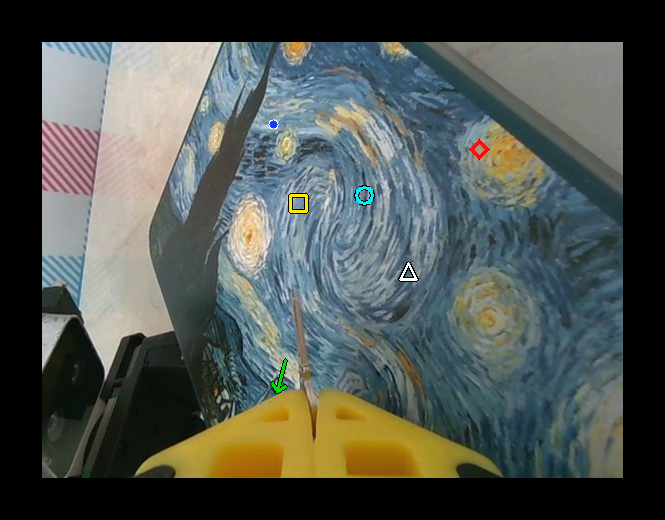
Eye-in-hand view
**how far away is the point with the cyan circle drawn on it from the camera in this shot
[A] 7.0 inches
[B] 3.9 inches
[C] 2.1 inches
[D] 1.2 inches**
B

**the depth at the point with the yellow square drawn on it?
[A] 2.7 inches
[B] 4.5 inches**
B

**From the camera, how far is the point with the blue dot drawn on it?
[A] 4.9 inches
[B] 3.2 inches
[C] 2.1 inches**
A

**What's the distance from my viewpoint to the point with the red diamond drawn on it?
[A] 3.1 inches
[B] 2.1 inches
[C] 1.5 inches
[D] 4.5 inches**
A

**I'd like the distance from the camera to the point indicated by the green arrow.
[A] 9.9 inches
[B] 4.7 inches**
B

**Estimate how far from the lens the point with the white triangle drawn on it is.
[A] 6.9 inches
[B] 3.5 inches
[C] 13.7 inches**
B

